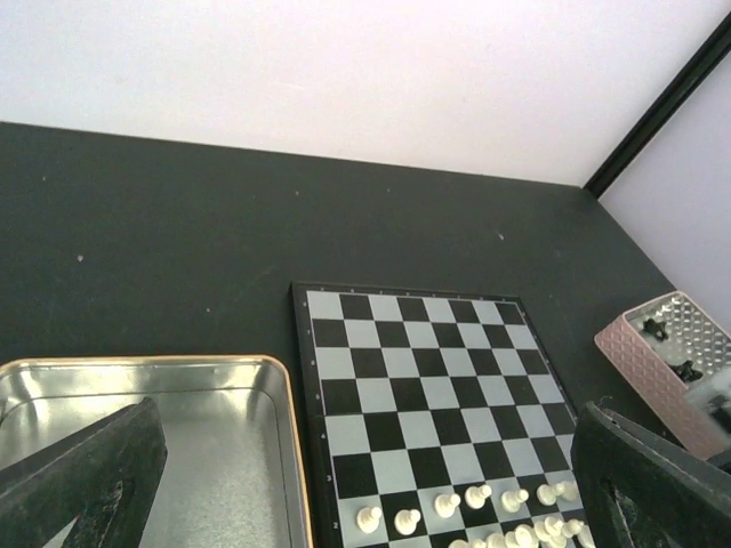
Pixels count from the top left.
Could you work out how far sideways the hand needs to shift to line up with the pawn at pixel (475, 496)? A rough figure will do. -> 0.08 meters right or so.
Robot, how far forward along the approach axis is the pawn at pixel (475, 496) from your fingertips? A rough figure will do. -> Looks like 0.17 meters.
how far left or right do the fingers have to go to be in line with the board at pixel (435, 396)
A rough figure will do. -> Roughly 0.06 meters right for the board at pixel (435, 396).
Tell me how far into the scene the board at pixel (435, 396) sits, measured from the camera. A rough figure will do. -> 0.40 meters.
As seen by the hand camera, should the hand move up or down to line up on the pawn at pixel (475, 496)? -> Down, toward the pawn at pixel (475, 496).
